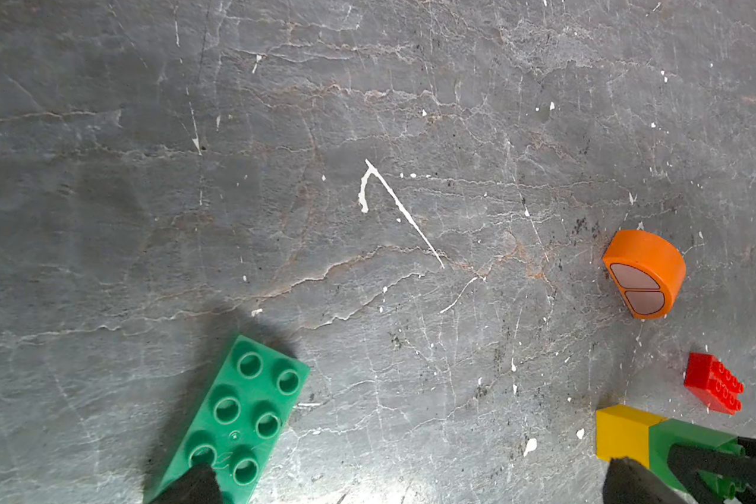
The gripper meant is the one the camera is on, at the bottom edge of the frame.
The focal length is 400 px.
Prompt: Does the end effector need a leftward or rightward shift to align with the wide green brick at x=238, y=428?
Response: Confirmed: left.

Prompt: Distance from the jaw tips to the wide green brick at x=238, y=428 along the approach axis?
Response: It's 1.8 inches.

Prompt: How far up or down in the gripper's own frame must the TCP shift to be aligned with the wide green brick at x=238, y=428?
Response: The gripper should go 1.2 inches down.

